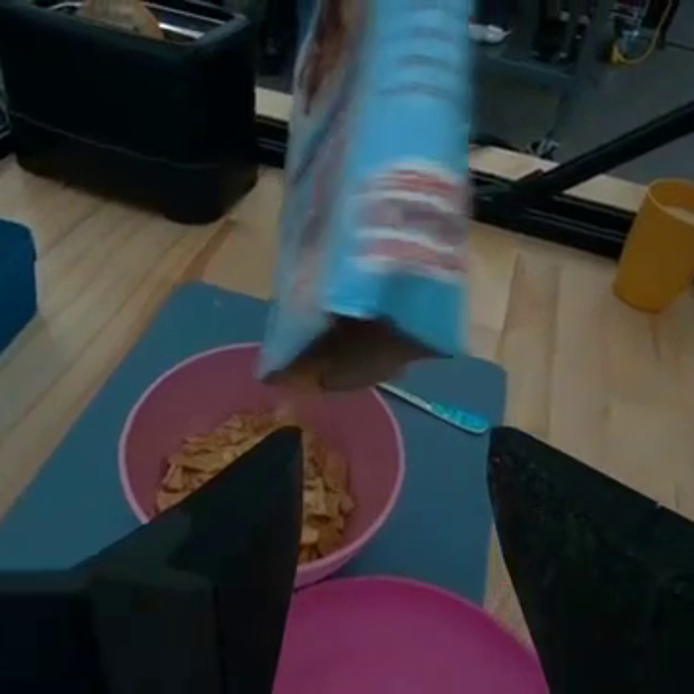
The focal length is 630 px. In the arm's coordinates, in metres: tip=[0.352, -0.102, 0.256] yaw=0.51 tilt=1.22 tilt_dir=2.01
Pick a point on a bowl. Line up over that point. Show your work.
Bowl: at (211, 388)
Going straight down, the gripper lands: below the picture
Gap right in the picture ~ -0.062 m
Gap up in the picture ~ 0.212 m
Picture right, in the arm's axes = (cos(yaw), sin(yaw)) = (cos(0.51), sin(0.51)) = (0.873, 0.488)
Picture up, in the arm's axes = (-sin(yaw), cos(yaw)) = (-0.488, 0.873)
Move = gap right * picture right + gap up * picture up = -0.062 * (0.873, 0.488) + 0.212 * (-0.488, 0.873) = (-0.158, 0.155) m
Target = tip + move = (0.352, -0.102) + (-0.158, 0.155) = (0.194, 0.053) m
Distance to move = sqrt((-0.158)**2 + 0.155**2) = 0.221 m
Lined up before moving (within 0.02 m)? 0.221 >= 0.02, so no
